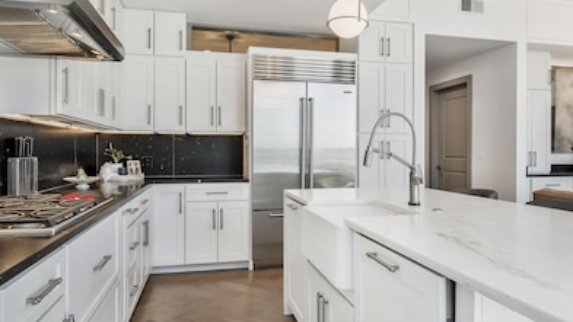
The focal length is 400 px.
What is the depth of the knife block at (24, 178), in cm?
229.9
